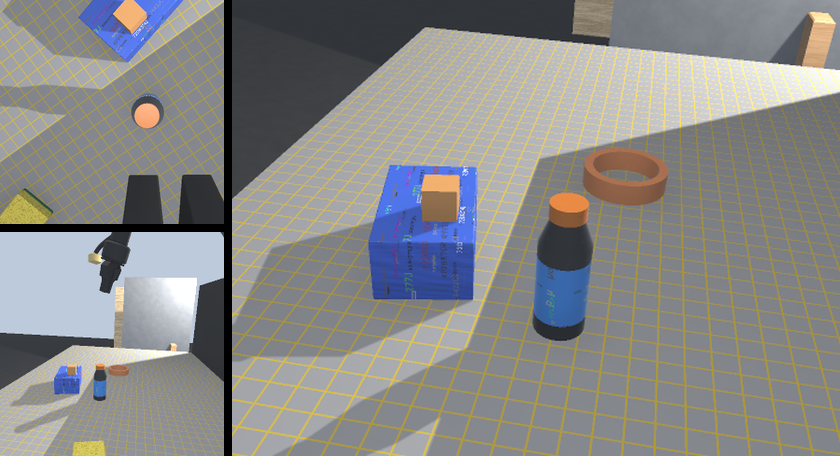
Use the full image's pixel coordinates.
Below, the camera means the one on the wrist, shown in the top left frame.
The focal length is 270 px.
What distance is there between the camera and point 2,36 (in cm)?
46.3

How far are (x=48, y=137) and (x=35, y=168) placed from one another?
0.200 ft

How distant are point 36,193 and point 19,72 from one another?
20.9 cm

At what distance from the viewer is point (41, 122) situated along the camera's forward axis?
1.541 ft

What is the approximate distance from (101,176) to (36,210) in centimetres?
11.8

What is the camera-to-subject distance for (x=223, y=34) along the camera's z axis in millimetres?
409

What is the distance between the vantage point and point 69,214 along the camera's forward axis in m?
0.48

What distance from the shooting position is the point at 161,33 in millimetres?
423

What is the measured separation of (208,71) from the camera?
41.9cm

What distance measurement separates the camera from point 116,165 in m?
0.46

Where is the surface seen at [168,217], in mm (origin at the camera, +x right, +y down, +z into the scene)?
(96, 180, 455)

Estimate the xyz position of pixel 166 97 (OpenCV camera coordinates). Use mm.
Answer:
(88, -24, 433)

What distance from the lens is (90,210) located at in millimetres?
475
